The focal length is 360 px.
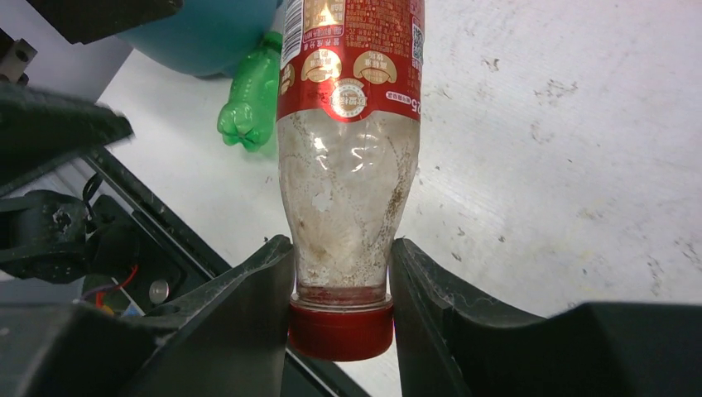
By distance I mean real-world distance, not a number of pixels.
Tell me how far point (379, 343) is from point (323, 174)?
5.9 cm

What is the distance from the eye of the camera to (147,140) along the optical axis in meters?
0.520

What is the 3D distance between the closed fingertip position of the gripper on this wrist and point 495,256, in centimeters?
23.5

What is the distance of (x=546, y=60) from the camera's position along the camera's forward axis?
0.363m

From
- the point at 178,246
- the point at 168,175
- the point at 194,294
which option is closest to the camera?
the point at 194,294

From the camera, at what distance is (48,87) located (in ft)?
1.815

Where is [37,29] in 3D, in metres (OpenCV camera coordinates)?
(-0.443, -0.241, 0.507)

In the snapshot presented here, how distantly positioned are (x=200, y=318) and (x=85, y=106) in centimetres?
10.7

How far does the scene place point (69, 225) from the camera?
1.210ft

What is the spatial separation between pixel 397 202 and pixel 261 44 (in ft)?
1.340

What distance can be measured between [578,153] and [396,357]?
258 mm

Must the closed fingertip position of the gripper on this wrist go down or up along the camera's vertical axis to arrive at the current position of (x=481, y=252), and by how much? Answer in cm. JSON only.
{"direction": "down", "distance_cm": 3.4}

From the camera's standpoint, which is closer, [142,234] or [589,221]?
[589,221]

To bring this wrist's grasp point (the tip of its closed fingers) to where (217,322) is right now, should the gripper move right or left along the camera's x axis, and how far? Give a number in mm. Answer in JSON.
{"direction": "left", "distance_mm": 21}

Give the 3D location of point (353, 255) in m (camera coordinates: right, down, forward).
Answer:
(0.002, 0.019, 0.121)

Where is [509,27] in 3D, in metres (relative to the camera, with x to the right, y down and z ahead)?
(0.173, -0.183, 0.383)

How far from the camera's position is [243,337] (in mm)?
75

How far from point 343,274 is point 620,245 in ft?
0.981

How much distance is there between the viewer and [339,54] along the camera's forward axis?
0.387 ft

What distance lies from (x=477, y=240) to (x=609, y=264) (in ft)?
0.358

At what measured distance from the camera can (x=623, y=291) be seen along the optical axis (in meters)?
0.296

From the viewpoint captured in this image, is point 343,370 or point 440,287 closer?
point 440,287

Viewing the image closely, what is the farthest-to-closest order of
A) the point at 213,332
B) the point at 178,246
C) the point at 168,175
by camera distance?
the point at 168,175 → the point at 178,246 → the point at 213,332

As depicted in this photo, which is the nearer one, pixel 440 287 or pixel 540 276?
pixel 440 287

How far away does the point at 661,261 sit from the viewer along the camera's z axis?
29.3cm

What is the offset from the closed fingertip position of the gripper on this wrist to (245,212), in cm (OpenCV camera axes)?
(-12.2, -0.1, 28.6)

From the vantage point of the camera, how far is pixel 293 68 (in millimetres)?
125
